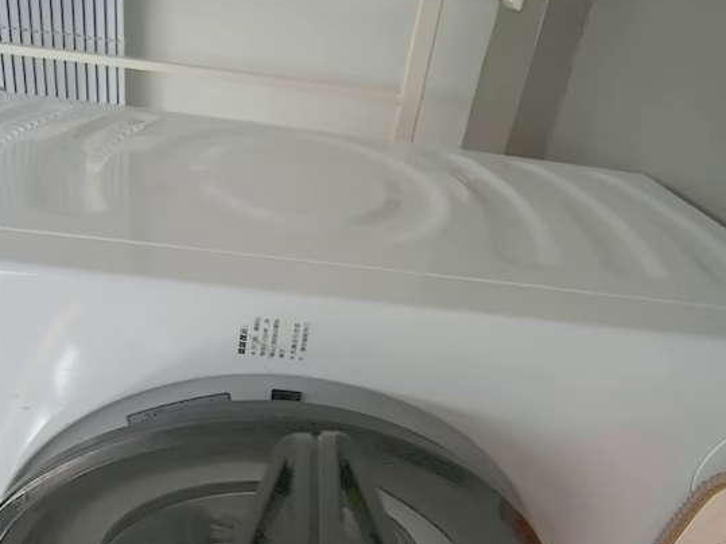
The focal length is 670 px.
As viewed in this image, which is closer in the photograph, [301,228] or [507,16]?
[301,228]

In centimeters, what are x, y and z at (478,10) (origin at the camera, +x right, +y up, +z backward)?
(19.8, 45.7, -131.3)

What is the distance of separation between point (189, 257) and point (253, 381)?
0.312 ft

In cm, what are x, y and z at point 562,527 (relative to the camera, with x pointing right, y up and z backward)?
(16.4, -20.9, -53.4)

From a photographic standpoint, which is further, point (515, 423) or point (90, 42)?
point (90, 42)

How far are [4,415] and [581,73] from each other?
99.4 cm

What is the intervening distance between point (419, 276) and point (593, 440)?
0.600 ft

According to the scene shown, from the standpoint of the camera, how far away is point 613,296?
520 mm

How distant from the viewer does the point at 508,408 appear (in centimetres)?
48.1

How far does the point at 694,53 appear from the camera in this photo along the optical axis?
2.821 feet

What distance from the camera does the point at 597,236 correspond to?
63.1cm

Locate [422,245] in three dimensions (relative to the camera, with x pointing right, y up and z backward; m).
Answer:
(0.044, 0.019, -0.538)

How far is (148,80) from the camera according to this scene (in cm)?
126.9

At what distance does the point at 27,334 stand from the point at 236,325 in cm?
13.6

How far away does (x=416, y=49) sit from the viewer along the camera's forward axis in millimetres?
1294

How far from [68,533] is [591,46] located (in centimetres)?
101.2

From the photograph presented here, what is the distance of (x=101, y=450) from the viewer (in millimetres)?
412

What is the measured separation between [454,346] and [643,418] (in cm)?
16.4

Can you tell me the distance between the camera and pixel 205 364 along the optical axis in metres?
0.433

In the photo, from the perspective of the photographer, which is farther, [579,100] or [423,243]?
[579,100]

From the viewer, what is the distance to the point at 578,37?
1187mm
